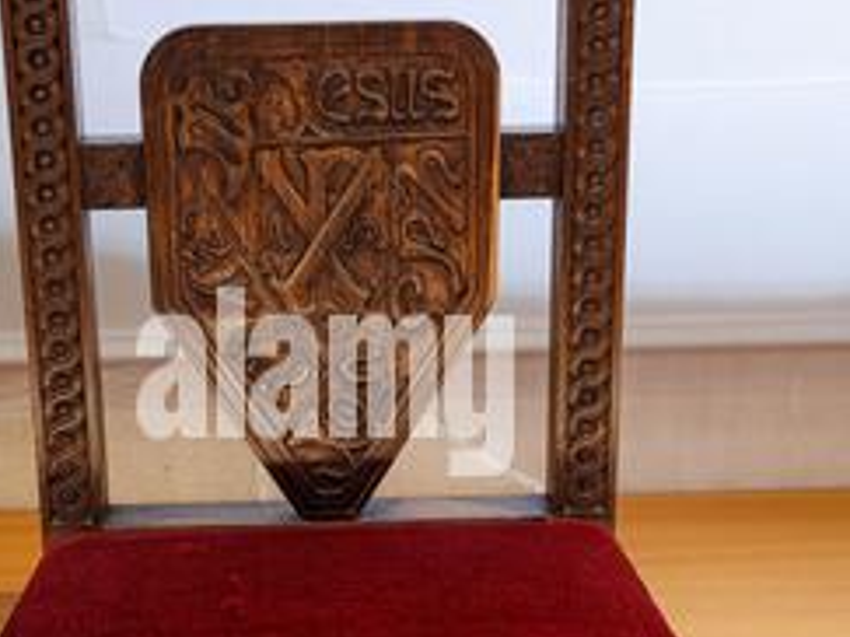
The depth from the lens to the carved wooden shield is 6.2 feet.
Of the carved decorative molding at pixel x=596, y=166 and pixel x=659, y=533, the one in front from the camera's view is the carved decorative molding at pixel x=596, y=166.
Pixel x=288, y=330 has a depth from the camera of 6.3 feet.
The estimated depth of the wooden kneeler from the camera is 6.2 feet.
